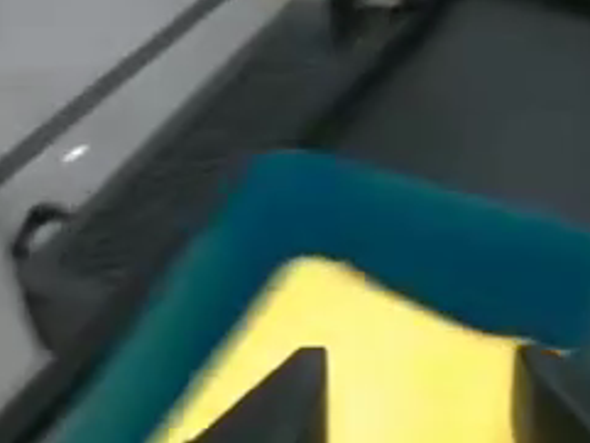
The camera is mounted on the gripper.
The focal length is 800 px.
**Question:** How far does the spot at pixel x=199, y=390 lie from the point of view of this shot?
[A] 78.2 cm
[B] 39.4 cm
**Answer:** [B]

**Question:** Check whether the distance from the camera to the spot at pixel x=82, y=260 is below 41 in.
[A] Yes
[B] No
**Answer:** [A]

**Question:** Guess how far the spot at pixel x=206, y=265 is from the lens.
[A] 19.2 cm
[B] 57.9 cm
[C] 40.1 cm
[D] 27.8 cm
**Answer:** [C]

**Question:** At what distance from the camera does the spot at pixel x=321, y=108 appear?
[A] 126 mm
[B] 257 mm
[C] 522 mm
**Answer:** [C]

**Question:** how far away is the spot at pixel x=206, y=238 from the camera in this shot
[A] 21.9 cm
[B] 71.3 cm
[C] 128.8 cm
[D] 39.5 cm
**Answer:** [D]

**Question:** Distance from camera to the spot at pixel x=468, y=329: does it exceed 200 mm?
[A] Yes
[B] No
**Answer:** [A]

